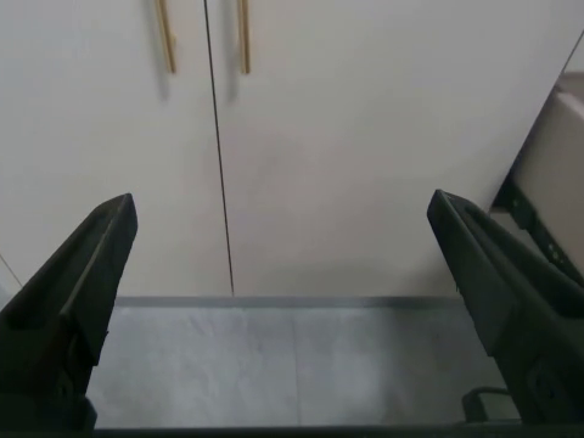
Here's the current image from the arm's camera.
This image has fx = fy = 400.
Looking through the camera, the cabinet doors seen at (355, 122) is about 51.8 centimetres away.
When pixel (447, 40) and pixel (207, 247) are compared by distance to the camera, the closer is pixel (447, 40).
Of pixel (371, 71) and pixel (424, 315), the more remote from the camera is pixel (424, 315).
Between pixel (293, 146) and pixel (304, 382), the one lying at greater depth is pixel (304, 382).
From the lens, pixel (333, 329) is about 85.4 centimetres away.
